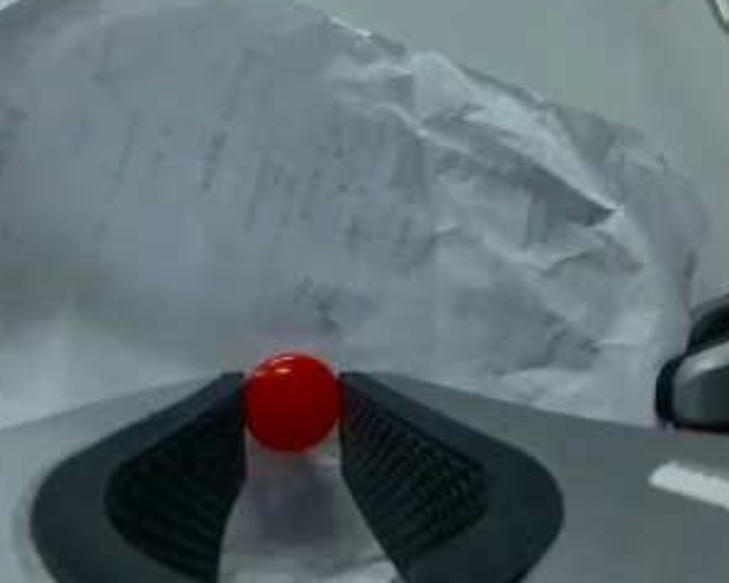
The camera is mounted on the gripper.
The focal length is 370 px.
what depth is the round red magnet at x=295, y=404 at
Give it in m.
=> Looks like 0.108 m.
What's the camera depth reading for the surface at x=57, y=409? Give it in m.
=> 0.104 m or so.
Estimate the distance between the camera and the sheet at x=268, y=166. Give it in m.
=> Roughly 0.106 m.
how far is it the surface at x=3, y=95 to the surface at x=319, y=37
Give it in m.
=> I'd say 0.106 m.
